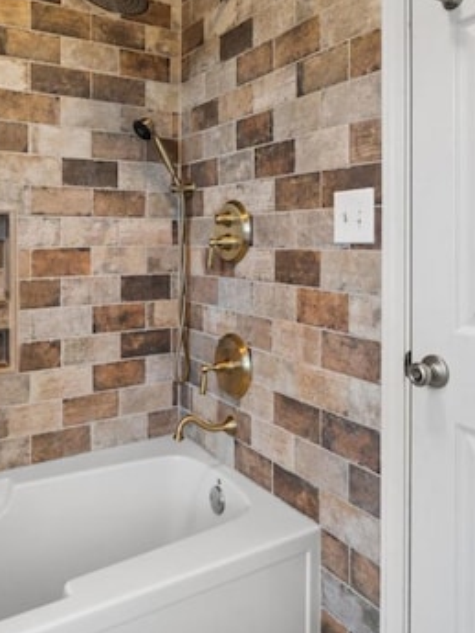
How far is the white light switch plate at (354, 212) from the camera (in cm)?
129.5
